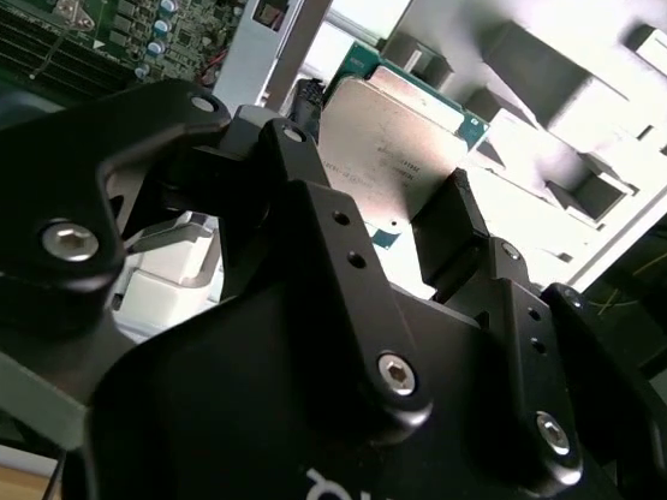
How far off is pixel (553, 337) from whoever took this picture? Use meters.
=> It's roughly 0.100 meters from the lens.
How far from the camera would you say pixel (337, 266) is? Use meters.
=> Estimated at 0.079 meters.
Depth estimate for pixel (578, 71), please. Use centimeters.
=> It's about 20.5 centimeters away.
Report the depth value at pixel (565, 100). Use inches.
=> I'd say 8.0 inches.
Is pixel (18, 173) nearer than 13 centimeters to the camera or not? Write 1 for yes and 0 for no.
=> 1
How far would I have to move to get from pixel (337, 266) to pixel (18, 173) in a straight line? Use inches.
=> Approximately 1.9 inches.
